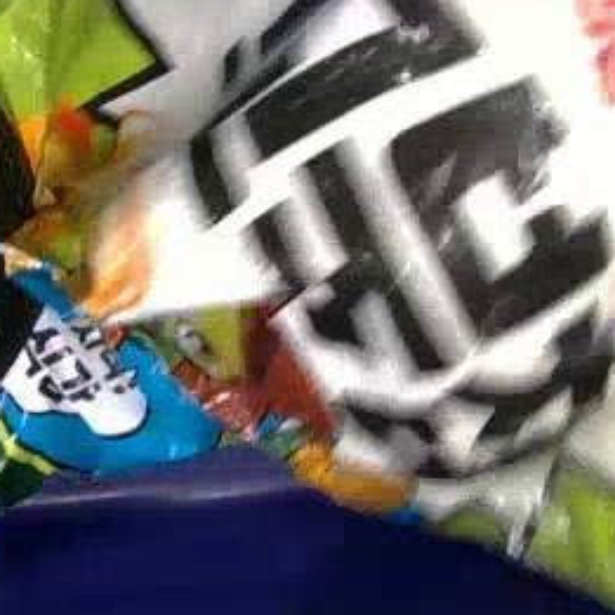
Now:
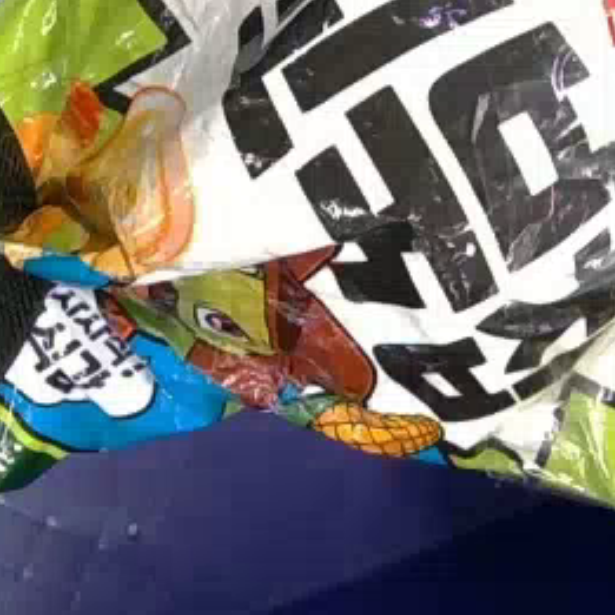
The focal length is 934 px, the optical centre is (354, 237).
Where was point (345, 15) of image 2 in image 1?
moved
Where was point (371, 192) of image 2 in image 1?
moved
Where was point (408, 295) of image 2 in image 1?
moved
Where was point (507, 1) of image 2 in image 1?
moved
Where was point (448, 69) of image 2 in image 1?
moved
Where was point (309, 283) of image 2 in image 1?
moved
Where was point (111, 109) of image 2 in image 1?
moved
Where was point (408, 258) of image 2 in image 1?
moved
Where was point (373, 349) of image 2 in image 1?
moved
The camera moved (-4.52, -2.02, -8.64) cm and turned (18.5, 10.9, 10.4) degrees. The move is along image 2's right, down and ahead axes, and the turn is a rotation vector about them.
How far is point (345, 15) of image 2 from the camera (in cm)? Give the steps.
Same point in image 1: it moved, so can't triangulate
Depth ≈ 10.1 cm
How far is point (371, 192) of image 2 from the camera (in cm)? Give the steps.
Same point in image 1: it moved, so can't triangulate
Depth ≈ 10.4 cm
